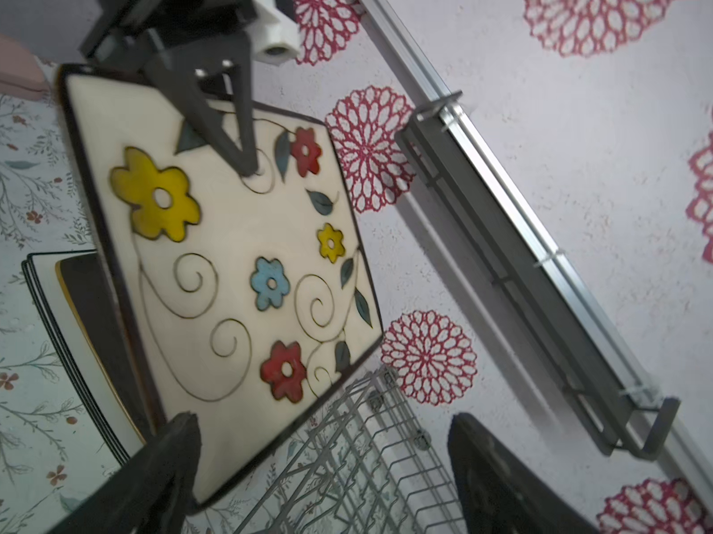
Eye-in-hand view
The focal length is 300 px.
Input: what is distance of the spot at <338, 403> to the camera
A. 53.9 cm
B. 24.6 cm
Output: A.
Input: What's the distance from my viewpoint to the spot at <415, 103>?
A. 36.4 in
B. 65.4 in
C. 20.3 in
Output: C.
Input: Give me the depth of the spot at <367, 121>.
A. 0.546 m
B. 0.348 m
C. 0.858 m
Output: A.
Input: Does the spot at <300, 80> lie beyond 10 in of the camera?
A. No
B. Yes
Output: B.
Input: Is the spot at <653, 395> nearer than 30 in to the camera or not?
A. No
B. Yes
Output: B.
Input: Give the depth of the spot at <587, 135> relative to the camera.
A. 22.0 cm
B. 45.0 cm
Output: B.
